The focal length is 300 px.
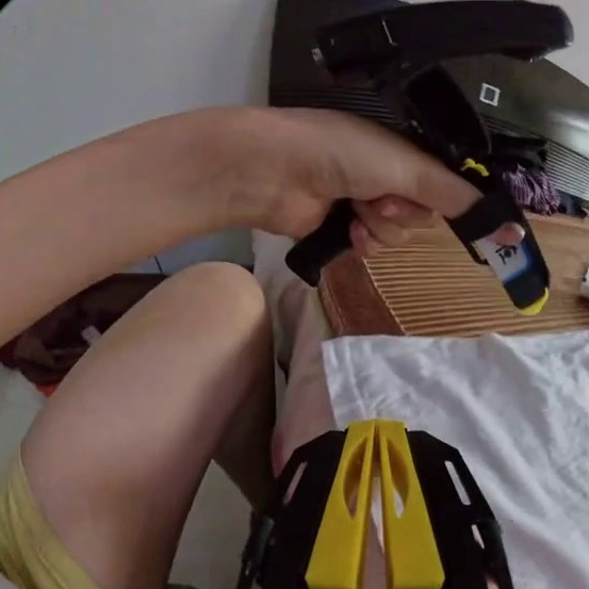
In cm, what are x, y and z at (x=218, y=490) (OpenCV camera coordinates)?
(-28.8, 61.3, 85.6)

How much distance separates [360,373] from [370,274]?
184mm

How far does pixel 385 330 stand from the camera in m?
0.331

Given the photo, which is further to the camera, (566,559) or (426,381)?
(426,381)

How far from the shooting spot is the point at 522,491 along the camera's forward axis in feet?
0.518

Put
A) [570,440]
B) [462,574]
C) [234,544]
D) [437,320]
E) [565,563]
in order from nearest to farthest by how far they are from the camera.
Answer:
[462,574] < [565,563] < [570,440] < [437,320] < [234,544]

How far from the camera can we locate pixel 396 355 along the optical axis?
0.291 meters

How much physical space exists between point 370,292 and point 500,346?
0.179 m

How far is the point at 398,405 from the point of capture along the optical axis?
0.800 ft

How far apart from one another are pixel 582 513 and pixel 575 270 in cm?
55.4

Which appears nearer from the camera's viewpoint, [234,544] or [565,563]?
[565,563]

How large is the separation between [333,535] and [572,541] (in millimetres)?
253

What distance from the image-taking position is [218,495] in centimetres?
84.0

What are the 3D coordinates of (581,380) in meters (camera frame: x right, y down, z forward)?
(0.341, 0.081, 0.241)

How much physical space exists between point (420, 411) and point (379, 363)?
65 millimetres

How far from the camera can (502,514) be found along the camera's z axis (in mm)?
147

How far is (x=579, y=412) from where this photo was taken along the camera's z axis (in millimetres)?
207

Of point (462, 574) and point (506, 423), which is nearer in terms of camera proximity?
point (462, 574)

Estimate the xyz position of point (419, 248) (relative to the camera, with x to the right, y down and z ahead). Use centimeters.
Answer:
(20.6, -8.6, 49.1)

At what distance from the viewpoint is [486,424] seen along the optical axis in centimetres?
21.5

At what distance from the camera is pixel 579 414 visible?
205mm

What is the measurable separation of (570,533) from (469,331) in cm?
25.2

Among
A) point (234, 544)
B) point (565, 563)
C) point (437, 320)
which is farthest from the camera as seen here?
point (234, 544)
